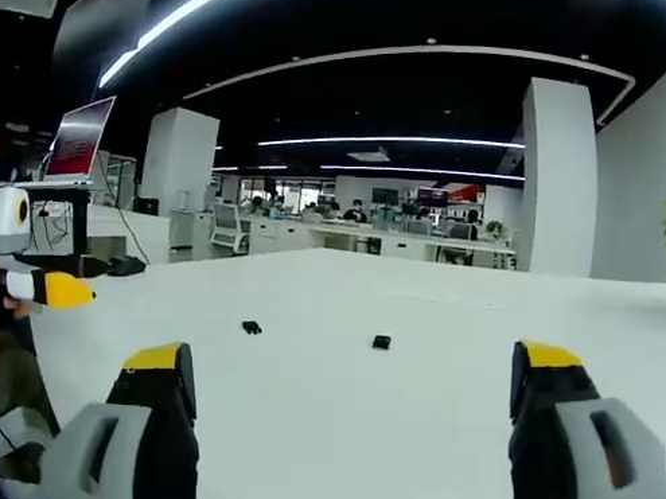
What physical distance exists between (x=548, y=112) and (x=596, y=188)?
3.315 ft

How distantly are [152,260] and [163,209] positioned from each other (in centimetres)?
273.3

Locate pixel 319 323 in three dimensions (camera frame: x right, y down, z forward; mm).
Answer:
(-20, 108, 403)

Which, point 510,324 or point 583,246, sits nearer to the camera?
point 510,324

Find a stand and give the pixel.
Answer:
[80,217]

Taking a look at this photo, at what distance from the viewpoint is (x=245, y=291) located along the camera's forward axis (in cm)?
52.2

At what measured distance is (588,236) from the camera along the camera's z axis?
6.644 ft

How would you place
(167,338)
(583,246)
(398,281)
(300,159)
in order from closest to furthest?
1. (167,338)
2. (398,281)
3. (583,246)
4. (300,159)

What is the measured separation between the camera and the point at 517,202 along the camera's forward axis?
4402 millimetres

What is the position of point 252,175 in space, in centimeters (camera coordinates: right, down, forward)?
(-166.2, -147.9, 548.1)

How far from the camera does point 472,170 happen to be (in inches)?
177.79

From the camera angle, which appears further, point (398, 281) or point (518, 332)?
point (398, 281)

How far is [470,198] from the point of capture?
473.3 cm

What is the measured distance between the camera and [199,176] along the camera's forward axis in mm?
4539

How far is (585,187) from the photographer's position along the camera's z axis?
6.660ft

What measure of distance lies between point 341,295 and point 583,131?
3353mm

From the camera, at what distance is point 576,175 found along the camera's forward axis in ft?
6.82

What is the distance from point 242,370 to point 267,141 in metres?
5.45
